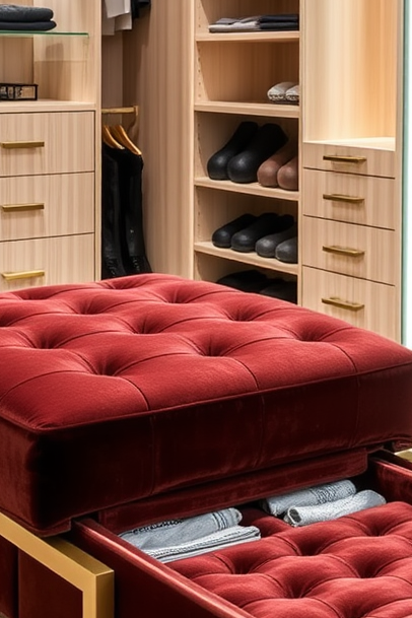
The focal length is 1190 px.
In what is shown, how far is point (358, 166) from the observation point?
12.4 ft

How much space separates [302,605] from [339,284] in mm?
2378

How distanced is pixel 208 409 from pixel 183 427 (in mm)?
53

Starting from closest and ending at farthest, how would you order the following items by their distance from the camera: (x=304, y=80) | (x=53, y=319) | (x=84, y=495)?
(x=84, y=495) < (x=53, y=319) < (x=304, y=80)

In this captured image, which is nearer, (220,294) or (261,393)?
(261,393)

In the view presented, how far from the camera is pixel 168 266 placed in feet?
15.6

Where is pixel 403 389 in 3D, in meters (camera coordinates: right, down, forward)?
(0.35, 0.14, 2.16)

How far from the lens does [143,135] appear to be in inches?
190

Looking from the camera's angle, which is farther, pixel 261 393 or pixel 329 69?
pixel 329 69

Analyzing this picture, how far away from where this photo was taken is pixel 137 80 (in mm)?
4827

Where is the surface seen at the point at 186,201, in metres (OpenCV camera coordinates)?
(-0.08, -0.42, 4.62)

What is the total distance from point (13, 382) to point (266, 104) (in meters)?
2.73

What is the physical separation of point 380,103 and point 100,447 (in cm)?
264

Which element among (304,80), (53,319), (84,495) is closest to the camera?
(84,495)

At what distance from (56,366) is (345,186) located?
2104mm

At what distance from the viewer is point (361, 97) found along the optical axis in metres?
4.07

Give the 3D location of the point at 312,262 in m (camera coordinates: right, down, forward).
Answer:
(0.36, -0.16, 4.05)

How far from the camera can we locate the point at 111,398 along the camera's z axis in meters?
1.82

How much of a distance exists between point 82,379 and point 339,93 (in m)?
2.38

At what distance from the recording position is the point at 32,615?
191 centimetres

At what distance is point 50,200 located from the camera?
4.22 m

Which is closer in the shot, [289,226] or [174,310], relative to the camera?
[174,310]

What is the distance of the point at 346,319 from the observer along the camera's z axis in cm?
399
